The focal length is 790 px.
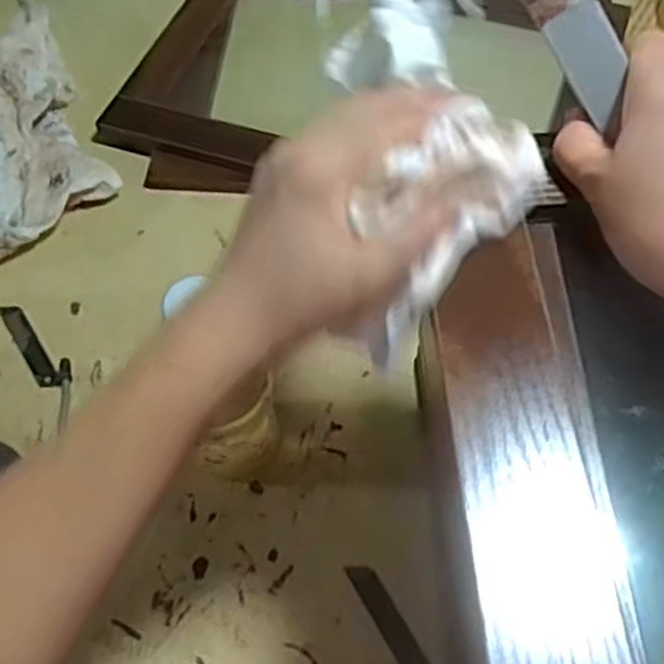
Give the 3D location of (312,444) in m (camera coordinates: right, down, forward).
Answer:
(-0.015, 0.087, 0.628)

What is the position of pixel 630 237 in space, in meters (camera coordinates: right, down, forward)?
(0.120, -0.039, 0.318)

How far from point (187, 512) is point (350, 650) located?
5.99 inches

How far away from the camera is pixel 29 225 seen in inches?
28.36

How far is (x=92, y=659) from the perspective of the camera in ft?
1.794

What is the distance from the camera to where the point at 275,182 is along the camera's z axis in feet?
1.068

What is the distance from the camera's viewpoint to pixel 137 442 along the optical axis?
322 mm

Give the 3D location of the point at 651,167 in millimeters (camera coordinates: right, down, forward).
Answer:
(127, -66, 312)

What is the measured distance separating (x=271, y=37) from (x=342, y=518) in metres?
0.553

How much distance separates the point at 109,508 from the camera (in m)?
0.321

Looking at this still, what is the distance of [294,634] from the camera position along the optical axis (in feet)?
1.828

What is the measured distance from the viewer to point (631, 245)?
31.9cm

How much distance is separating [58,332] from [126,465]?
40.2cm

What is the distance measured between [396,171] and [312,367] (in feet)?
1.197

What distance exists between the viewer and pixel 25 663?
12.16 inches

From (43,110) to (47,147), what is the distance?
0.039 meters

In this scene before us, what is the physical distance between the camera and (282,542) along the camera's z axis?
58.9cm
